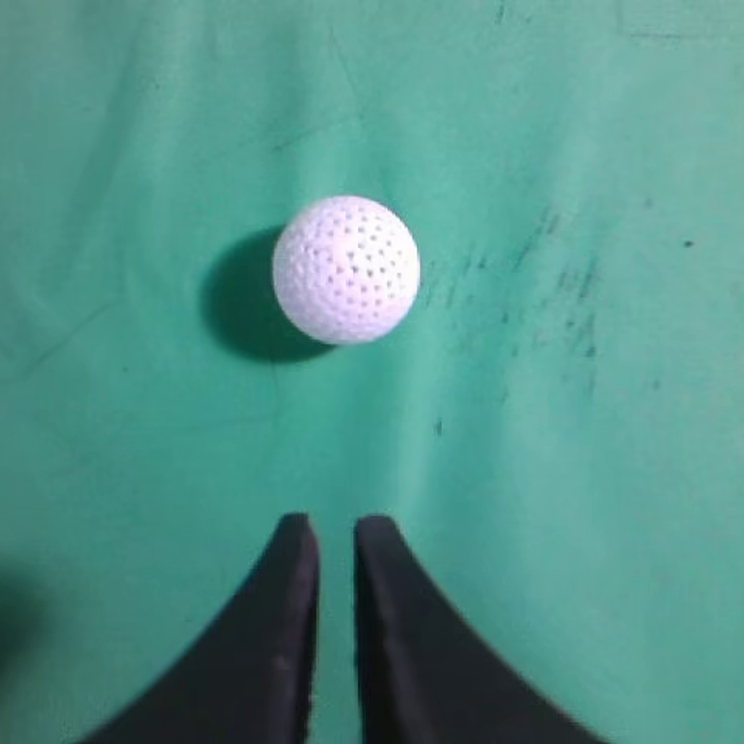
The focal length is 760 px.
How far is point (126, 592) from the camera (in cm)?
22.3
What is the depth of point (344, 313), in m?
0.195
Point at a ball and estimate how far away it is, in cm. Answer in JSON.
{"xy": [347, 268], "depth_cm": 19.2}
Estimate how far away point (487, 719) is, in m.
0.067
